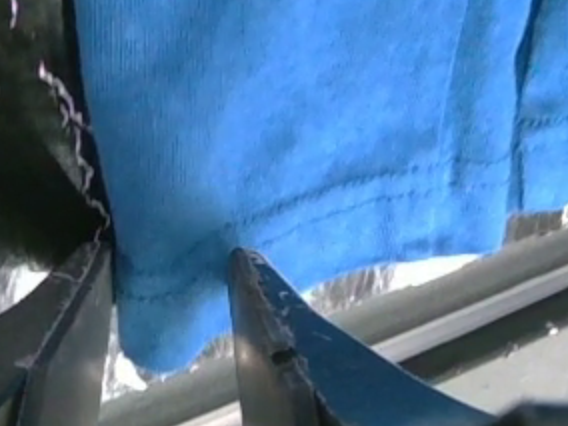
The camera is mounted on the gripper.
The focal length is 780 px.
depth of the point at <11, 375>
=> Depth: 0.082 m.
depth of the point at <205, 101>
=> Depth: 0.132 m.
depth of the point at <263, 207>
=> Depth: 0.152 m.
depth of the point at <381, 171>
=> Depth: 0.166 m.
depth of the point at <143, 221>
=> Depth: 0.139 m.
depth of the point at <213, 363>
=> Depth: 0.185 m.
